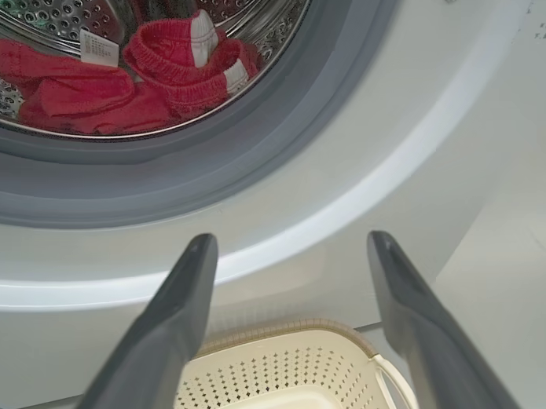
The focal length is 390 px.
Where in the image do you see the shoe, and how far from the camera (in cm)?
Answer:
Not in view.
The basket @ (285, 331) closer than 30 cm to the lens? Yes or no?
Answer:
No.
